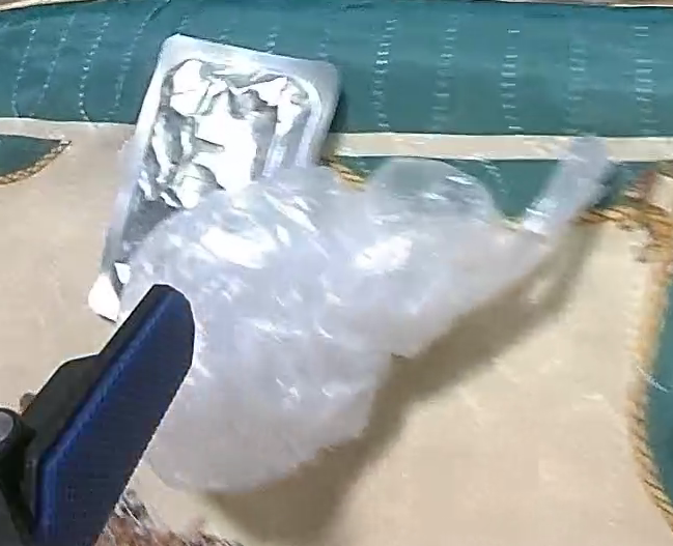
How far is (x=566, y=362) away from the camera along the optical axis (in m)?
0.165

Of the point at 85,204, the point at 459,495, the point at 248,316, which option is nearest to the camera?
the point at 248,316

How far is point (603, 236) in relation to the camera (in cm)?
16.3

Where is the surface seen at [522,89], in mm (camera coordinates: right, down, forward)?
(52, -51, 168)

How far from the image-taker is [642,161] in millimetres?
158

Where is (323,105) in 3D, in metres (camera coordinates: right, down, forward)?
(-0.004, -0.047, 0.176)

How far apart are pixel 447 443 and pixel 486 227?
64mm

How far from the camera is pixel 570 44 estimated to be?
0.544 feet

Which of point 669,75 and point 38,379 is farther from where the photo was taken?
point 38,379

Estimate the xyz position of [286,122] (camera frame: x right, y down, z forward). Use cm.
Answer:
(-1.5, -4.2, 17.7)

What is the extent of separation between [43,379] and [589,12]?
224 mm

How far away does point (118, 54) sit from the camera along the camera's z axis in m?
0.213

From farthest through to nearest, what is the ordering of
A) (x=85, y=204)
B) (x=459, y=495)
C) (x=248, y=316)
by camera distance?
(x=85, y=204)
(x=459, y=495)
(x=248, y=316)

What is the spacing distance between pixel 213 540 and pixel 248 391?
0.076 meters

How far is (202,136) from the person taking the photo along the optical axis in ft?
0.608

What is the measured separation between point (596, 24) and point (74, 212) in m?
0.186

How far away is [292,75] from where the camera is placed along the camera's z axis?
0.181m

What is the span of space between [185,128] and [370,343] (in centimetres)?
8.9

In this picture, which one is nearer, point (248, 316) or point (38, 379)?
point (248, 316)

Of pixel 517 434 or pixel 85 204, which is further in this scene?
pixel 85 204

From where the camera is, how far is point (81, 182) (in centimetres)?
21.5

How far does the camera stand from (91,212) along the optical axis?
0.213 meters

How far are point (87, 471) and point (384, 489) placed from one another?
11.1cm
